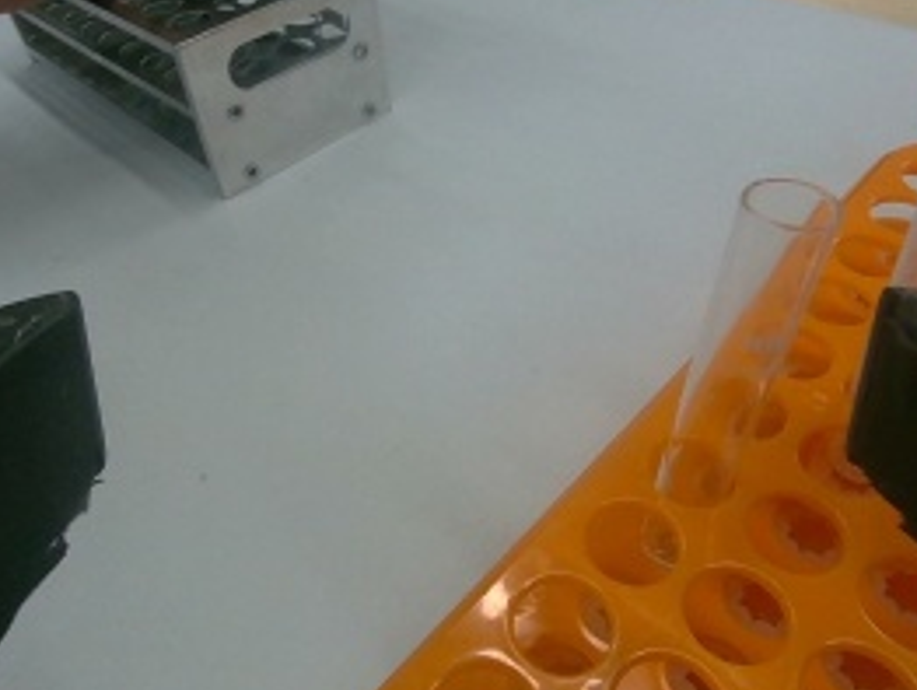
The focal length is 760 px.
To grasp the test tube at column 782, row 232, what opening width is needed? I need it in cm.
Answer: 1.4 cm
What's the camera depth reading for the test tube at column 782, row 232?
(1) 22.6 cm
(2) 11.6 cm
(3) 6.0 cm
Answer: 2
